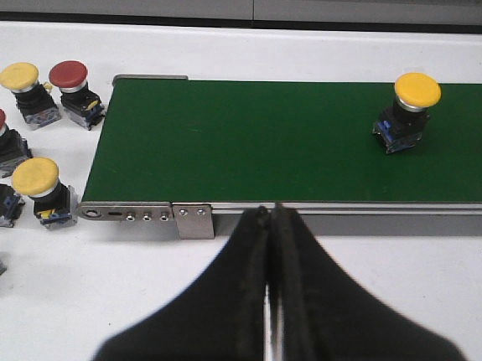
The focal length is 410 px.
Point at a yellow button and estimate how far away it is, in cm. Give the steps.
Position in the image: (416, 88)
Edges: (395, 90), (440, 90)
Size in pixels = 440 - 395 = 45 px
Actual size ≈ 3.7 cm
Depth = focal length · actual size / size in pixels = 410 · 3.7 / 45 = 33.7 cm
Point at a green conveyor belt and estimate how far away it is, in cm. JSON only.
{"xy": [183, 141], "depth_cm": 39.3}
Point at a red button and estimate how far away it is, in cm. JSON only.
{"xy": [68, 74], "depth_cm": 42.9}
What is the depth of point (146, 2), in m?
0.572
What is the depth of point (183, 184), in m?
0.364
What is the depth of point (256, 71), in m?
0.552
